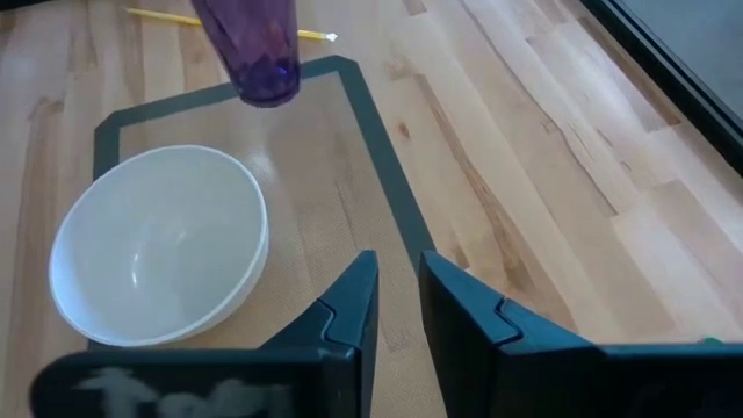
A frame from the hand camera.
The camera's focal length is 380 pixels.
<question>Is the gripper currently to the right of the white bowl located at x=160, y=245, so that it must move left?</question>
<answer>Yes</answer>
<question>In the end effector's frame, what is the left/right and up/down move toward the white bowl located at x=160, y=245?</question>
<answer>The gripper should go 19 centimetres left and 9 centimetres down.</answer>
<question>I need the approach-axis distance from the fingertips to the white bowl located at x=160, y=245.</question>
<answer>Still 19 centimetres.</answer>
